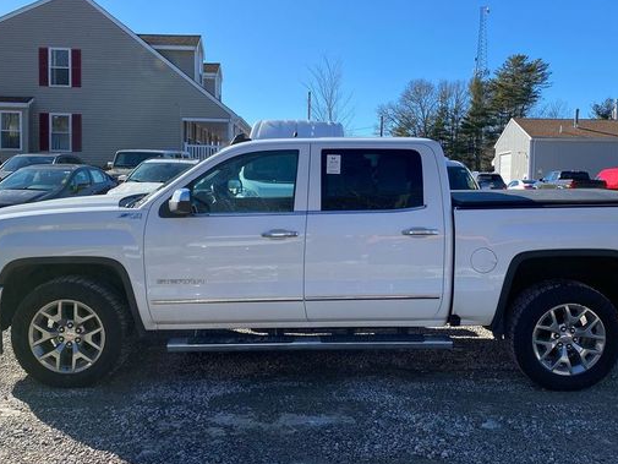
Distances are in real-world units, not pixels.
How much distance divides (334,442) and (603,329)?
2208 millimetres

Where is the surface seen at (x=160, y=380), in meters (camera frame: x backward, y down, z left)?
(-4.77, 1.16, 1.16)

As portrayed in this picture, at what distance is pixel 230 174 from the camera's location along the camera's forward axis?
4.46 metres

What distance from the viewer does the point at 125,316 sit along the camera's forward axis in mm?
4498

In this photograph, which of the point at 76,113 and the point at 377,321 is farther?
the point at 76,113

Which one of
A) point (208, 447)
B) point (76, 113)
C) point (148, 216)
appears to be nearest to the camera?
point (208, 447)

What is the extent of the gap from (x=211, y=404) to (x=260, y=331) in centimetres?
64

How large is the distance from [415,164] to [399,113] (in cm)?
5884

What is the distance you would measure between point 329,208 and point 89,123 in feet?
82.6

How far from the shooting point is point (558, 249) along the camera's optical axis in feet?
14.0

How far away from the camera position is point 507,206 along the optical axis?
4.25m

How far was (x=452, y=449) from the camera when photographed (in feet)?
11.8

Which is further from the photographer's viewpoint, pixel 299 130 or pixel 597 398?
pixel 299 130

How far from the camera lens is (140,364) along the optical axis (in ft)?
16.9

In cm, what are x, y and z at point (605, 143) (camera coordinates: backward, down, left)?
(-3848, -585, -1968)

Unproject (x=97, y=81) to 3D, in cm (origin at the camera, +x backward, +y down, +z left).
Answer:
(-2679, -672, 943)

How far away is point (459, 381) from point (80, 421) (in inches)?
109

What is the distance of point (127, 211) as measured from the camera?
439 centimetres

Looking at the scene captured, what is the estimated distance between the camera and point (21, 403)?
4342 mm

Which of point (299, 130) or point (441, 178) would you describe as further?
point (299, 130)

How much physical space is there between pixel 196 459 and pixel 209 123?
26097 millimetres

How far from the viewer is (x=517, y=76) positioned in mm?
61907

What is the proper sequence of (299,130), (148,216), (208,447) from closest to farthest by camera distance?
(208,447)
(148,216)
(299,130)
